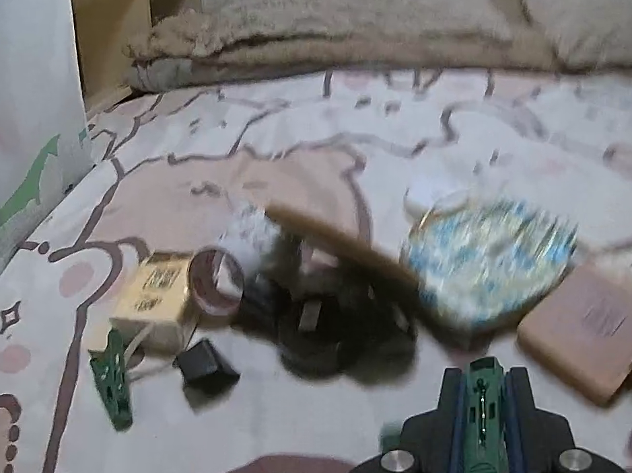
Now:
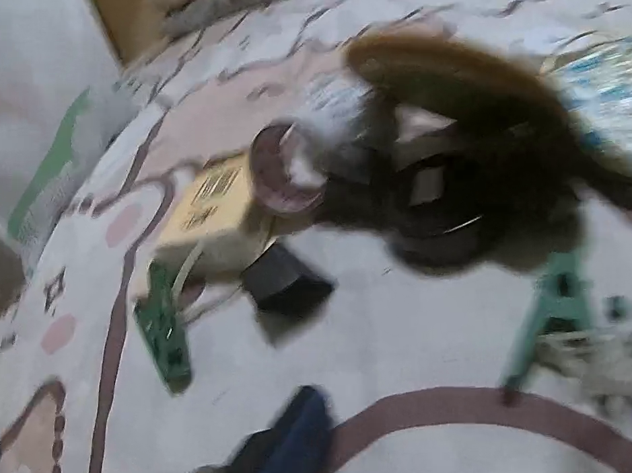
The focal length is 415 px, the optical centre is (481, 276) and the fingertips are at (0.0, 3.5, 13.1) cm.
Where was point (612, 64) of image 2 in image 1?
[466, 231]
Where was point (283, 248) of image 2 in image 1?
[208, 344]
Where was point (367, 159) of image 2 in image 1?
[272, 291]
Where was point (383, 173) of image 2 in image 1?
[282, 301]
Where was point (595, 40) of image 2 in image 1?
[465, 201]
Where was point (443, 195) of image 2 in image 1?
[317, 328]
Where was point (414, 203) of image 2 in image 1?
[298, 329]
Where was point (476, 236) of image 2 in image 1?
[337, 359]
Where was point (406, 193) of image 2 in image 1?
[295, 318]
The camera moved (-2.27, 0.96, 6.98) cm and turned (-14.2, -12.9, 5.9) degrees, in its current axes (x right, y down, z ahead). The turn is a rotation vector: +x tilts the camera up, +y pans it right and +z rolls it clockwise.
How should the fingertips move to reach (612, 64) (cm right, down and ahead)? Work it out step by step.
Match in image 1: (466, 231)
Lens distortion: too large to triangulate
Estimated depth ≈ 18.5 cm
Right of the camera ≈ 6.7 cm
Down from the camera ≈ -10.9 cm
From the fingertips = (right, down, depth) − fingertips = (6.7, -10.9, 18.5) − (0.0, 3.5, 13.1) = (6.7, -14.4, 5.4) cm
Between the fingers? no
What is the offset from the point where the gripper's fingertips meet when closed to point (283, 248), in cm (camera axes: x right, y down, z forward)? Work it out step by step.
Match in image 1: (208, 344)
Lens distortion: too large to triangulate
Estimated depth ≈ 14.1 cm
Right of the camera ≈ -7.4 cm
Down from the camera ≈ -1.0 cm
From the fingertips = (right, down, depth) − fingertips = (-7.4, -1.0, 14.1) − (0.0, 3.5, 13.1) = (-7.4, -4.5, 1.0) cm
Between the fingers? no
